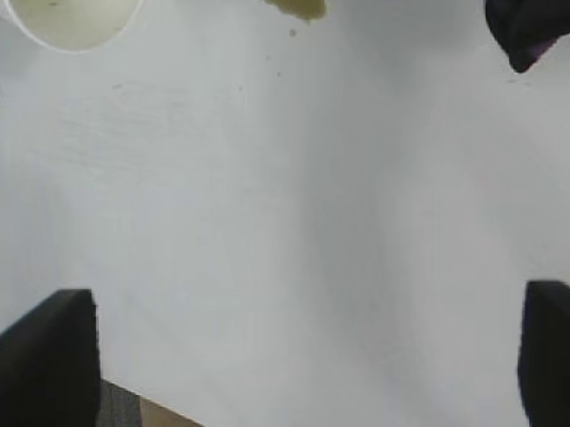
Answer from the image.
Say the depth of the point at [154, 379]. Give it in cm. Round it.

49 cm

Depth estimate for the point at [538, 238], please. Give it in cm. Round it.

33 cm

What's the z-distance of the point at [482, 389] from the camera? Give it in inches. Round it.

15 in

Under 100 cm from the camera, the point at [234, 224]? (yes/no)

Yes

